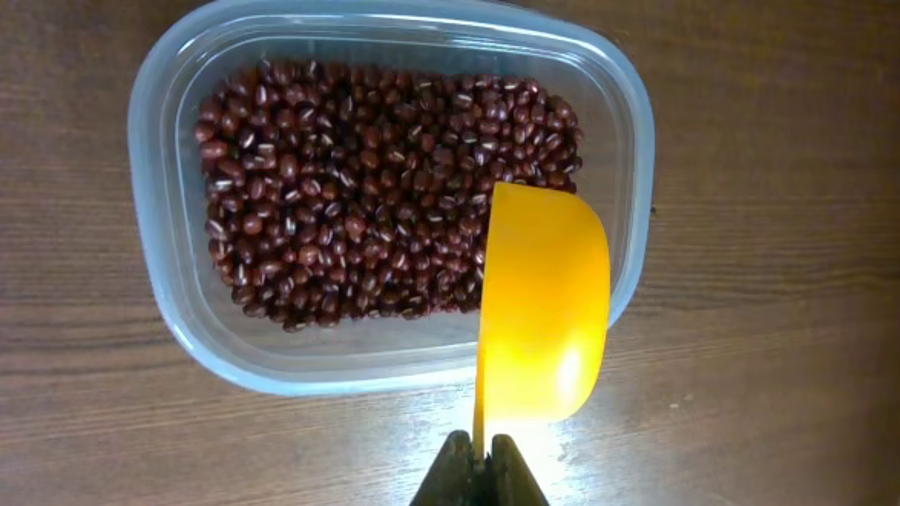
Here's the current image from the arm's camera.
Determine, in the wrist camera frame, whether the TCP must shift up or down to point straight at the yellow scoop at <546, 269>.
Up.
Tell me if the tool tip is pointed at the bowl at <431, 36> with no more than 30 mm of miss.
No.
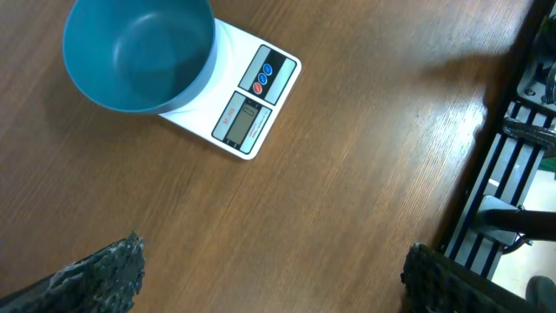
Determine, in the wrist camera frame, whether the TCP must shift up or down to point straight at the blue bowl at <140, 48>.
Up.
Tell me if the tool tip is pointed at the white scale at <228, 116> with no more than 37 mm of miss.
No.
